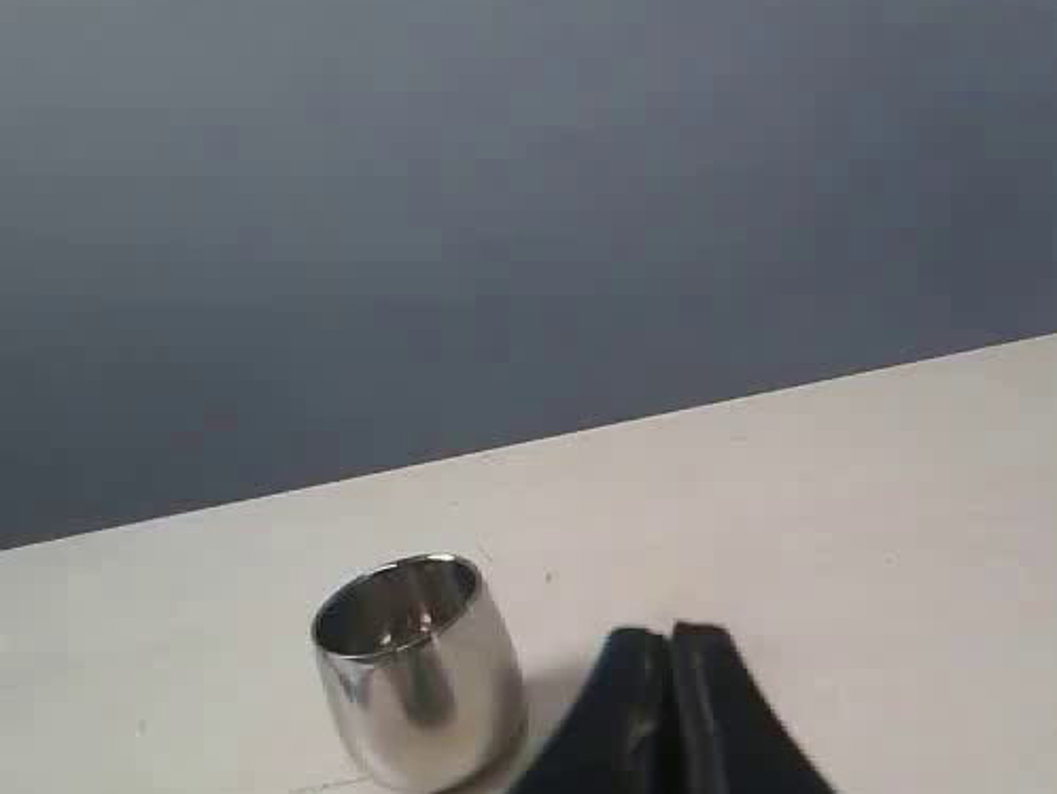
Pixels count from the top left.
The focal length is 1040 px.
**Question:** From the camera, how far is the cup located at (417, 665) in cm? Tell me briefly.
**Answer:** The camera is 38.3cm from the cup located at (417, 665).

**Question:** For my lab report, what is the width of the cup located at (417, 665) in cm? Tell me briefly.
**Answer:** 7.0cm

